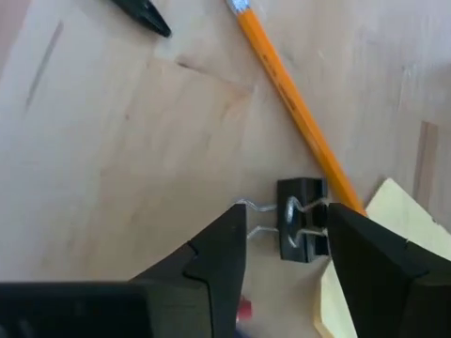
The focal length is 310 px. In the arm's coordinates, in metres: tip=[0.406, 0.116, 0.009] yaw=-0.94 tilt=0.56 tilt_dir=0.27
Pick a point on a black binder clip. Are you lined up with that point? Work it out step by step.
Black binder clip: at (301, 230)
Where the gripper would land: (285, 219)
Error right in the picture ≈ 0.006 m
Error up in the picture ≈ -0.004 m
Picture right, in the arm's axes = (cos(yaw), sin(yaw)) = (cos(-0.94), sin(-0.94)) = (0.590, -0.808)
Picture up, in the arm's axes = (-sin(yaw), cos(yaw)) = (0.808, 0.590)
Move = error right * picture right + error up * picture up = 0.006 * (0.590, -0.808) + (-0.004) * (0.808, 0.590) = (0.000, -0.007) m
Goal = tip + move = (0.406, 0.116) + (0.000, -0.007) = (0.406, 0.109) m
Length of the move = sqrt(0.000^2 + (-0.007)^2) = 0.007 m
Lined up (within 0.02 m)? 0.007 < 0.02, so yes
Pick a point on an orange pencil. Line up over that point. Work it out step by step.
Orange pencil: at (288, 103)
Where the gripper would land: (285, 219)
Error right in the picture ≈ 0.004 m
Error up in the picture ≈ 0.049 m
Picture right, in the arm's axes = (cos(yaw), sin(yaw)) = (cos(-0.94), sin(-0.94)) = (0.590, -0.808)
Picture up, in the arm's axes = (-sin(yaw), cos(yaw)) = (0.808, 0.590)
Move = error right * picture right + error up * picture up = 0.004 * (0.590, -0.808) + 0.049 * (0.808, 0.590) = (0.042, 0.026) m
Goal = tip + move = (0.406, 0.116) + (0.042, 0.026) = (0.448, 0.142) m
Length of the move = sqrt(0.042^2 + 0.026^2) = 0.049 m
Lined up before the move (within 0.02 m)? 0.049 >= 0.02, so no
